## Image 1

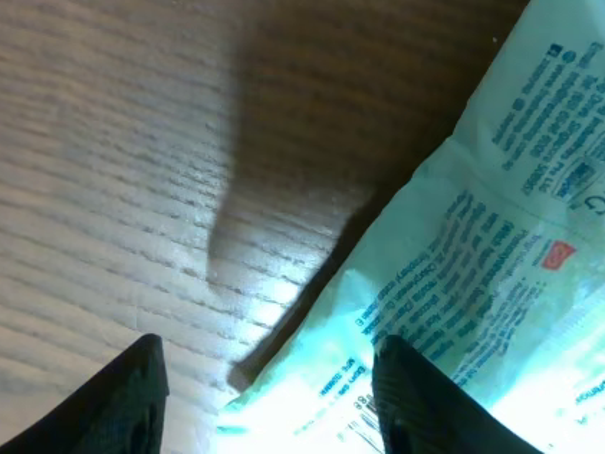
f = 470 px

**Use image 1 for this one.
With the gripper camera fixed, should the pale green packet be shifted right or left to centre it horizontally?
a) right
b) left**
b)

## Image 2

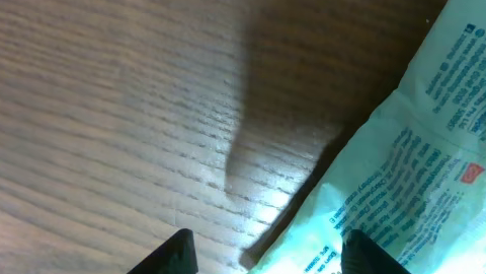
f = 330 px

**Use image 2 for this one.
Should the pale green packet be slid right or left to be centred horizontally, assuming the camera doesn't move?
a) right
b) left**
b)

